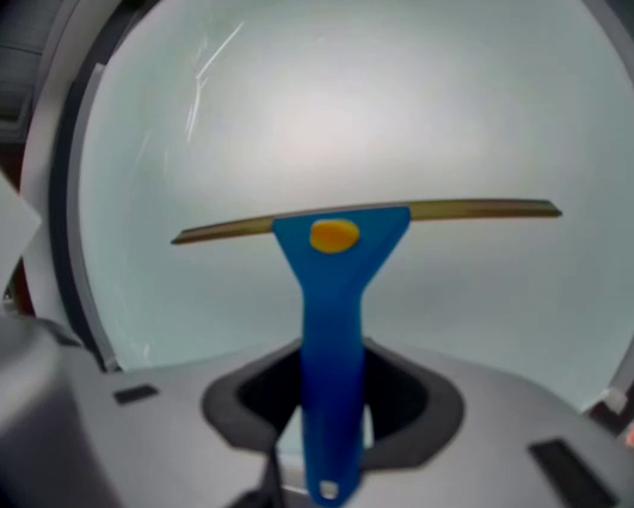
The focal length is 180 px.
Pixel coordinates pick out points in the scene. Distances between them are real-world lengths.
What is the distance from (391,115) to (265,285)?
16.9 centimetres

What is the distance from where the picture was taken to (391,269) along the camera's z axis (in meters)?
0.125

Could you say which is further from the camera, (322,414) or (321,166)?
(321,166)

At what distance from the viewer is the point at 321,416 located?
6.6 centimetres

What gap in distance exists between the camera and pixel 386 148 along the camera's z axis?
0.359ft

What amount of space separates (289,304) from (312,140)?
0.134 m

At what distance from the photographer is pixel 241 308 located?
0.169 m

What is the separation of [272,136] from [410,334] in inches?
7.80

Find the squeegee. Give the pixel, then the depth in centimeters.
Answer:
[336,299], 8.4 centimeters

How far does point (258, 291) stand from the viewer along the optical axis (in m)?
0.159

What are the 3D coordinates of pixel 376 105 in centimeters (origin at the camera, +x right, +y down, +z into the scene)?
(4.2, -11.0, 10.4)

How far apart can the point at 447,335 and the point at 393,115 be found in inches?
7.08

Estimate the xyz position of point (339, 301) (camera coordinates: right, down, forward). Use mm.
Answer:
(11, 23, 83)

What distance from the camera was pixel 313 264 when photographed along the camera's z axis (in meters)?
0.097

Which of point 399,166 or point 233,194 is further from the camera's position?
point 233,194

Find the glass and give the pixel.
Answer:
[364, 93]

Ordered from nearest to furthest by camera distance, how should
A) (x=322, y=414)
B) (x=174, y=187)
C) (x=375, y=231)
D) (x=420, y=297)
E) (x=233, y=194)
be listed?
(x=322, y=414)
(x=375, y=231)
(x=420, y=297)
(x=233, y=194)
(x=174, y=187)

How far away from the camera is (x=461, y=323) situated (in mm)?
116

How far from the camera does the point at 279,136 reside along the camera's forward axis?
128 millimetres
